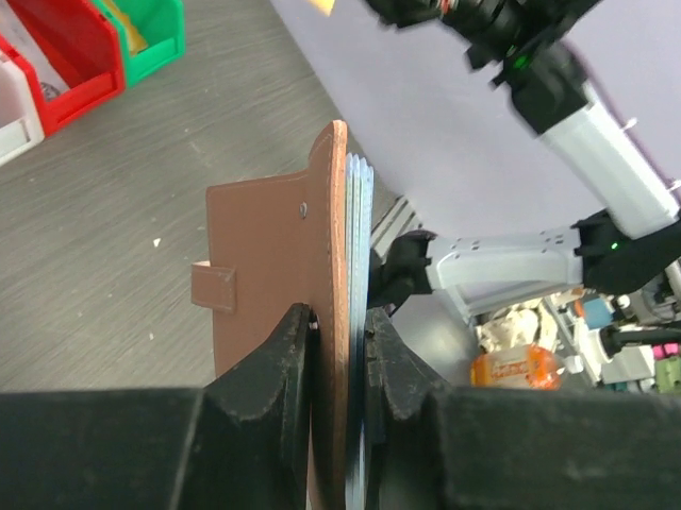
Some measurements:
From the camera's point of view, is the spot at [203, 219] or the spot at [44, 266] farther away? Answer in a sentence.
The spot at [203, 219] lies farther out.
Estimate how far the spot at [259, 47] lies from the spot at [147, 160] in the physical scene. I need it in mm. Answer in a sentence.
It's about 351 mm.
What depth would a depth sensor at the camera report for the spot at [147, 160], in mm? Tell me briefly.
About 537 mm.
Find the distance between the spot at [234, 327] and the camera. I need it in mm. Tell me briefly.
Looks like 192 mm.
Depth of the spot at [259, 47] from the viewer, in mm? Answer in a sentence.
The depth is 776 mm.
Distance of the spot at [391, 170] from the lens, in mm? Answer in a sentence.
That's 950 mm.
